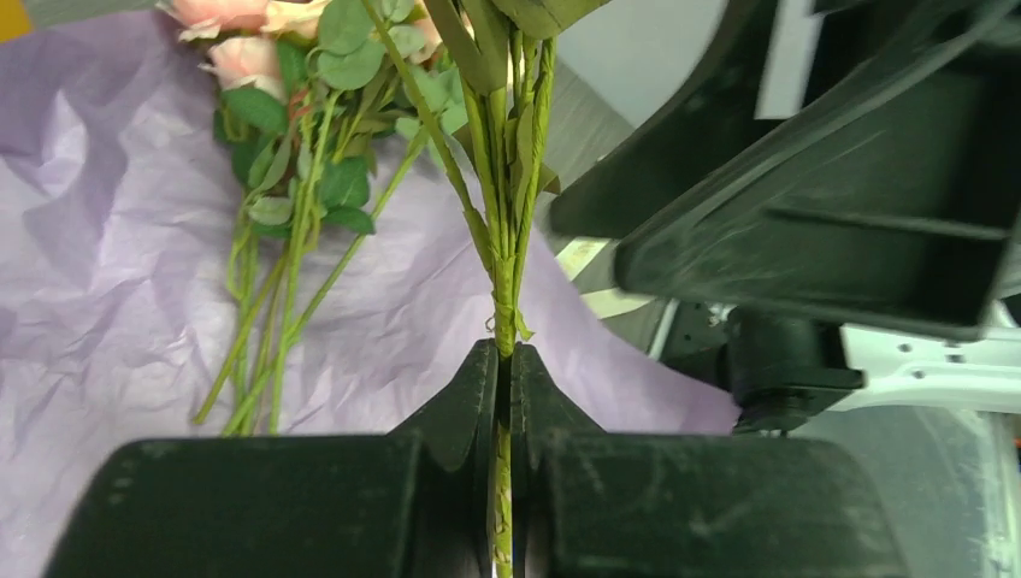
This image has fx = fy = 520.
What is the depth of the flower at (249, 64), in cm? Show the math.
True size ≈ 4.5 cm
Edge pixels: (210, 55), (279, 71)
Size in pixels = √((279 − 210)² + (71 − 55)²) = 71 px
Depth = focal length × true size / size in pixels = 520 × 4.5 / 71 = 33.0 cm
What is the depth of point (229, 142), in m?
0.356
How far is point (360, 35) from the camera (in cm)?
33.0
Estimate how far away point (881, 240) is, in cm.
12.1
